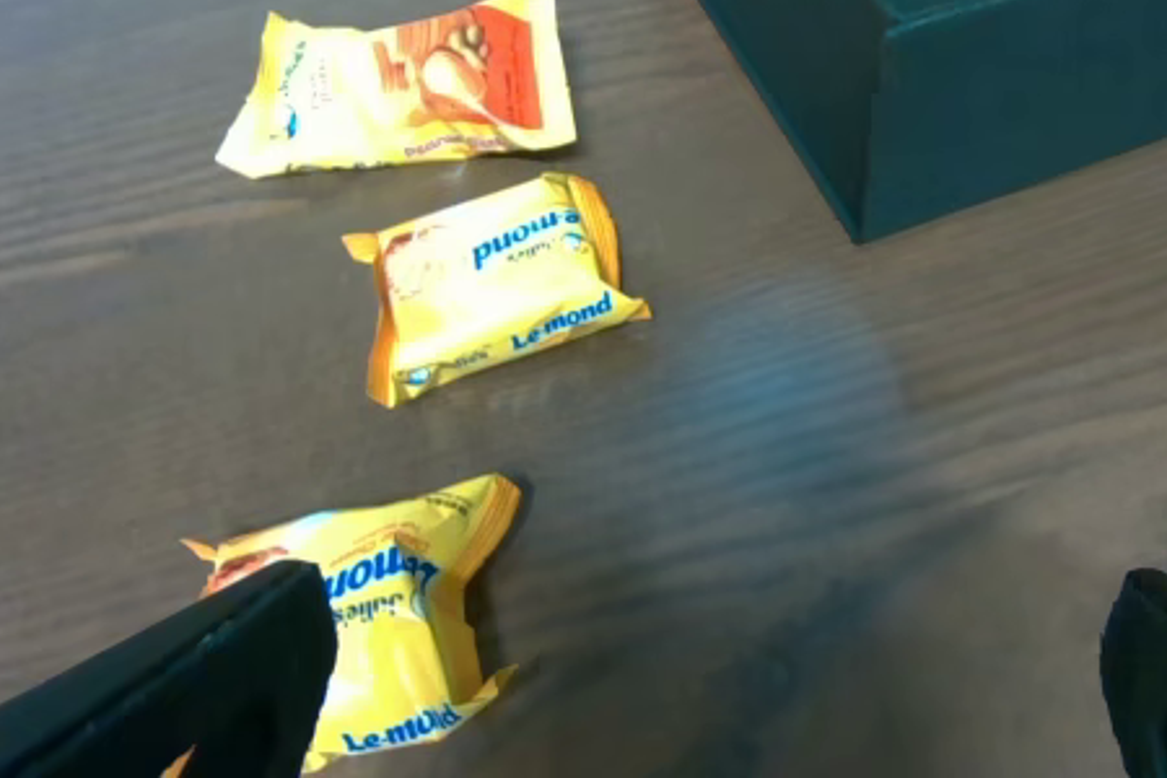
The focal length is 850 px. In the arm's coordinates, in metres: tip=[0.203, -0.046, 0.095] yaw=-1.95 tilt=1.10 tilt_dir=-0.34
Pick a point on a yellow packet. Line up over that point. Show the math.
Yellow packet: at (494, 271)
Spot straight below the gripper: (744, 768)
Gap right in the picture ~ -0.067 m
Gap up in the picture ~ 0.123 m
Picture right, in the arm's axes = (cos(yaw), sin(yaw)) = (cos(-1.95), sin(-1.95)) = (-0.370, -0.929)
Picture up, in the arm's axes = (-sin(yaw), cos(yaw)) = (0.929, -0.370)
Move = gap right * picture right + gap up * picture up = -0.067 * (-0.370, -0.929) + 0.123 * (0.929, -0.370) = (0.139, 0.017) m
Target = tip + move = (0.203, -0.046) + (0.139, 0.017) = (0.342, -0.029) m
Length of the move = sqrt(0.139**2 + 0.017**2) = 0.140 m
Lined up already (within 0.02 m)? 0.140 >= 0.02, so no
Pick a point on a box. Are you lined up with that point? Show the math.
Box: at (950, 86)
Spot straight below the gripper: (744, 768)
Gap right in the picture ~ 0.059 m
Gap up in the picture ~ 0.148 m
Picture right, in the arm's axes = (cos(yaw), sin(yaw)) = (cos(-1.95), sin(-1.95)) = (-0.370, -0.929)
Picture up, in the arm's axes = (-sin(yaw), cos(yaw)) = (0.929, -0.370)
Move = gap right * picture right + gap up * picture up = 0.059 * (-0.370, -0.929) + 0.148 * (0.929, -0.370) = (0.116, -0.110) m
Target = tip + move = (0.203, -0.046) + (0.116, -0.110) = (0.319, -0.156) m
Length of the move = sqrt(0.116**2 + (-0.110)**2) = 0.160 m
Lined up (within 0.02 m)? 0.160 >= 0.02, so no
